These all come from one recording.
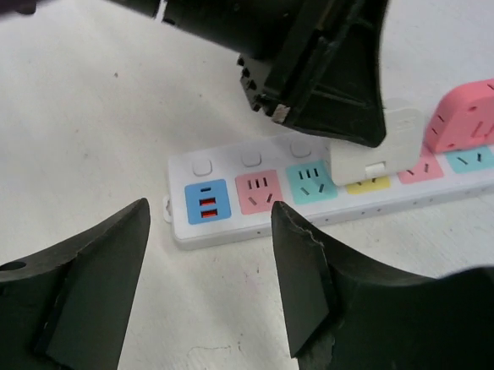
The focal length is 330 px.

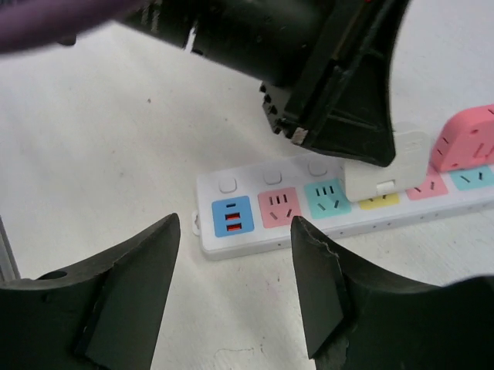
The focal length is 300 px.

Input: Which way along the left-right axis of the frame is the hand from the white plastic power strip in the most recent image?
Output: left
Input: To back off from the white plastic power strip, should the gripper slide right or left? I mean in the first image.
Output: left
